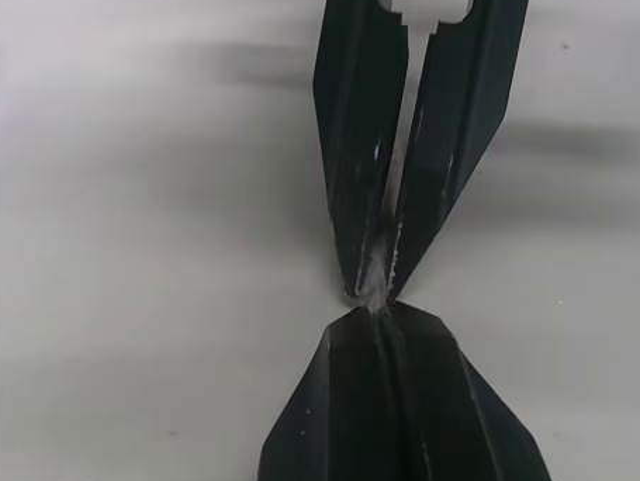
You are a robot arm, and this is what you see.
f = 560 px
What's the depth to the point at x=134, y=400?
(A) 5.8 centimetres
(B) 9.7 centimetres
B
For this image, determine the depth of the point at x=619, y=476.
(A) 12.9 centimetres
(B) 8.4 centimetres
B
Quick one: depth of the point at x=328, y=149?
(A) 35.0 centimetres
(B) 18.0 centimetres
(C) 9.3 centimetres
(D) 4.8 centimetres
C
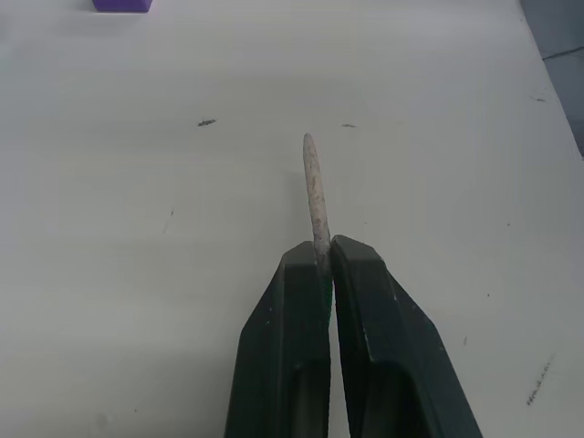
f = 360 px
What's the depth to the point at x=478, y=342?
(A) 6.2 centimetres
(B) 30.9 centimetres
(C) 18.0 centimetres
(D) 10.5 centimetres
D
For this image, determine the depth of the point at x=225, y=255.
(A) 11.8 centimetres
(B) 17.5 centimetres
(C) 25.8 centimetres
A
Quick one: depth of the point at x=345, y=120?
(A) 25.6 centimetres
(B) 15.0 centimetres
B
